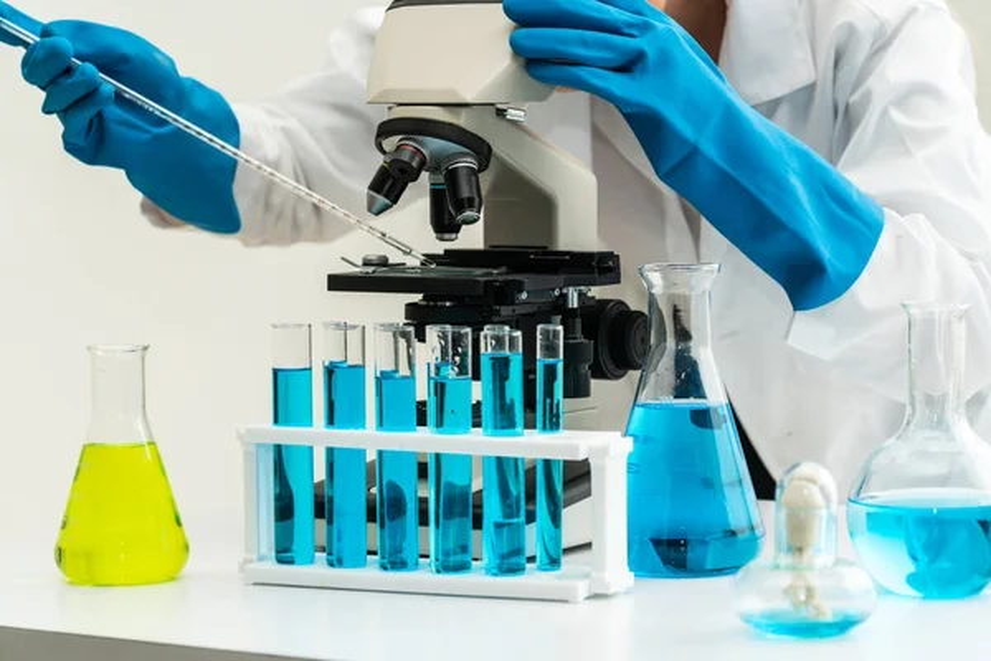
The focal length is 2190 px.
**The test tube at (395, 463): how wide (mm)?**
19 millimeters.

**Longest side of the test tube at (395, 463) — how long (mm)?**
128 millimeters.

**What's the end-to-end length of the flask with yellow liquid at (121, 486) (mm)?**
126 millimeters.

